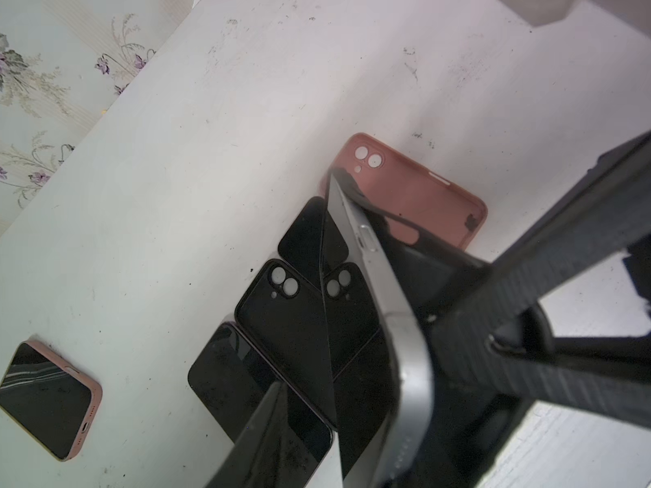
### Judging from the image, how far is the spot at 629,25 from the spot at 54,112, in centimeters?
71.8cm

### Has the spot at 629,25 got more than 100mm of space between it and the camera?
Yes

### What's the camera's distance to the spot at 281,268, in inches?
11.2in

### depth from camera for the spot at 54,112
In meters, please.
0.433m

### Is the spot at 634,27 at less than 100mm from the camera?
No

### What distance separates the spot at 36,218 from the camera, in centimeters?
43.5cm

